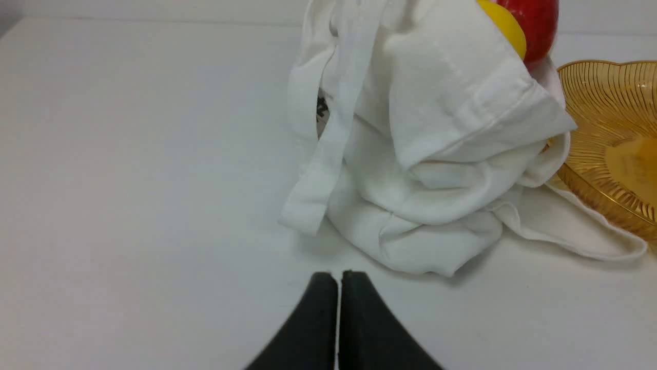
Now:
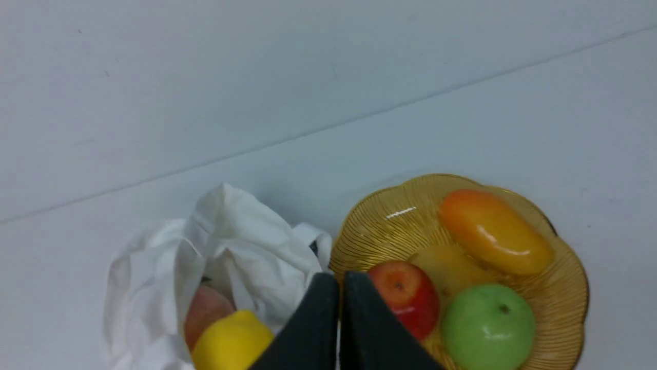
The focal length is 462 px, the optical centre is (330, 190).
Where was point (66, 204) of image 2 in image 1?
[239, 23]
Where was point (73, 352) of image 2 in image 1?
[217, 109]
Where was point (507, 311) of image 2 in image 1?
out of view
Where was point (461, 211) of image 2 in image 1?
out of view
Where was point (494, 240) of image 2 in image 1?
out of view
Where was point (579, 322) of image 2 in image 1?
out of view
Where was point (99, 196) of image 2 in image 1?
[272, 26]
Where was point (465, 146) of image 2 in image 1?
out of view
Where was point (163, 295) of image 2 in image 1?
out of view
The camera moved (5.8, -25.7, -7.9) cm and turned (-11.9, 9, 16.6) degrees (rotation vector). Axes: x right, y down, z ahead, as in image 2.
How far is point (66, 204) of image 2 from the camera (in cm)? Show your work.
Match in image 1: (239, 23)
Lens distortion: small
With the camera's turn undone = (239, 23) rotated by (11.9, -9, -16.6) degrees = (80, -57)
Parallax in y = -57 - 204 = -261 px
Pixels from centre = -57 - 190 = -247 px
Depth = (focal length * move down - pixels from centre * move ahead) / parallax = (462 * (-25.7) - (-247) * (-7.9)) / (-261) = (-11873.4 - 1951.3) / (-261) = -13824.7 / (-261) = 53.0 cm
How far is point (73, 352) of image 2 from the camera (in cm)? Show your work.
Match in image 1: (217, 109)
Lens distortion: small
With the camera's turn undone = (217, 109) rotated by (11.9, -9, -16.6) degrees = (93, 50)
Parallax in y = 50 - 352 = -302 px
Pixels from centre = 50 - 190 = -140 px
Depth = (focal length * move down - pixels from centre * move ahead) / parallax = (462 * (-25.7) - (-140) * (-7.9)) / (-302) = (-11873.4 - 1106) / (-302) = -12979.4 / (-302) = 43.0 cm
